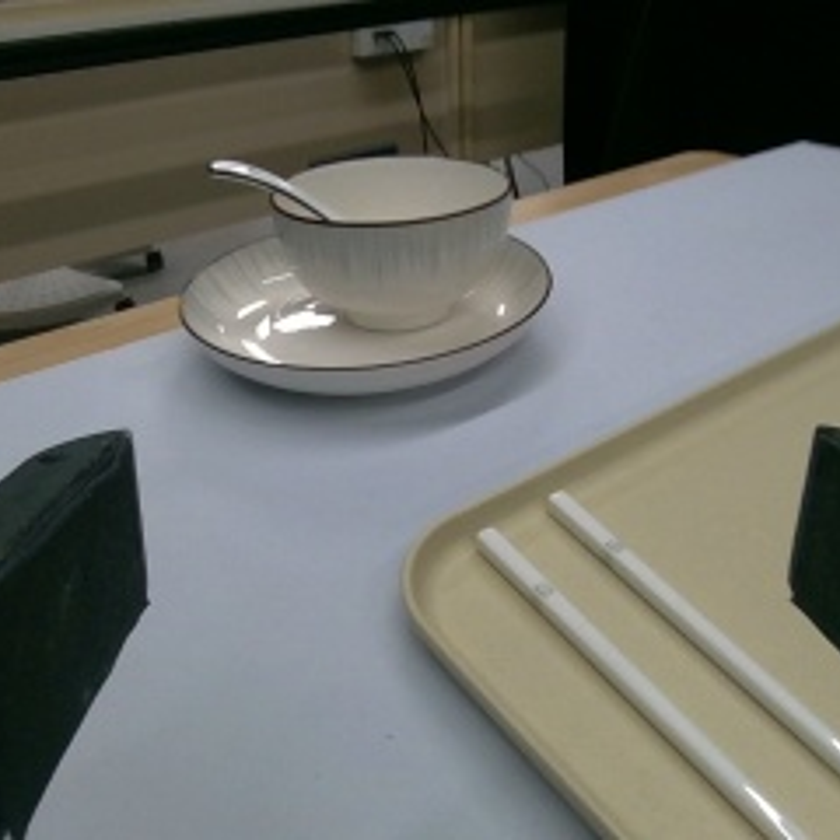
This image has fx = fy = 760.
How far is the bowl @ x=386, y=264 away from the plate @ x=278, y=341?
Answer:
~0.079 meters.
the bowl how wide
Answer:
~0.100 meters.
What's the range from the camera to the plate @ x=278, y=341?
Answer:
~0.376 meters.
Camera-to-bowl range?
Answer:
~0.324 meters.
